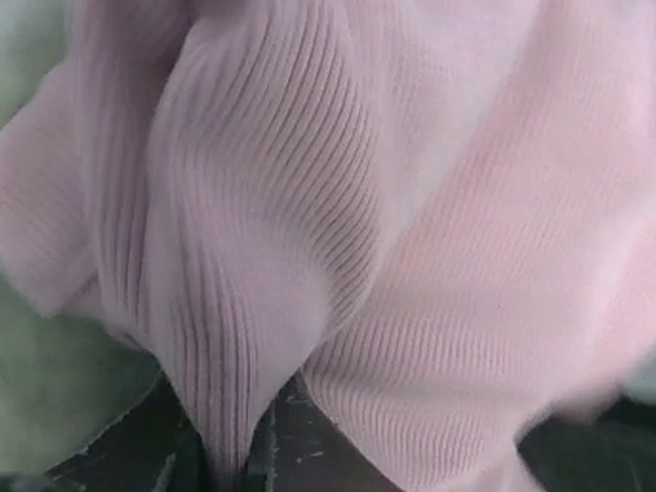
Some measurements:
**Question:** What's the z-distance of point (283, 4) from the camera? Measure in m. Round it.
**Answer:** 0.10

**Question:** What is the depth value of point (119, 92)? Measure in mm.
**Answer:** 109

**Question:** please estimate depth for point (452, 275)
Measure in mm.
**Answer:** 162

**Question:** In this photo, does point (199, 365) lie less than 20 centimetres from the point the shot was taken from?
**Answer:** Yes

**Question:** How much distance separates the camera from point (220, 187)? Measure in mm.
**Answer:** 106

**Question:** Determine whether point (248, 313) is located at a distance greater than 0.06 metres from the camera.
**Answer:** Yes

